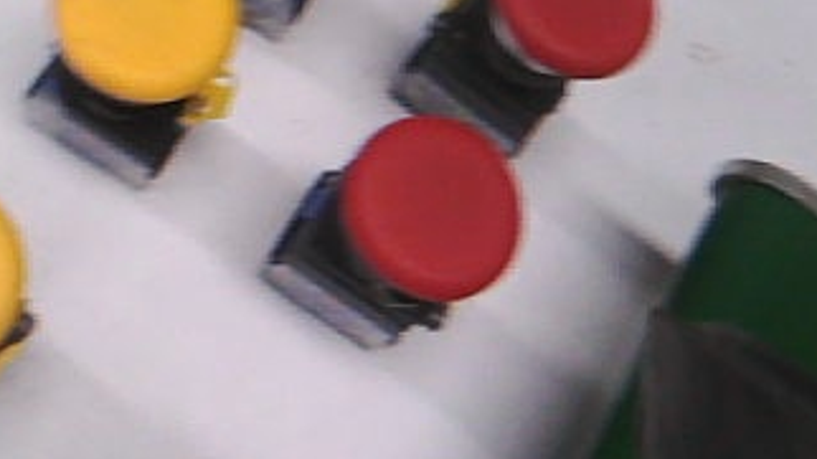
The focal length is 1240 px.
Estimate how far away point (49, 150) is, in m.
0.311
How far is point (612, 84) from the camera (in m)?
0.356
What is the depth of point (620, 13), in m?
0.276
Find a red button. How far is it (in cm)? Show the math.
Location: (430, 191)
Edges: (430, 117), (430, 300)
Apparent size = 300 - 117 = 183 px
True size: about 3.7 cm
Distance = focal length * true size / apparent size = 1240 * 3.7 / 183 = 25.1 cm
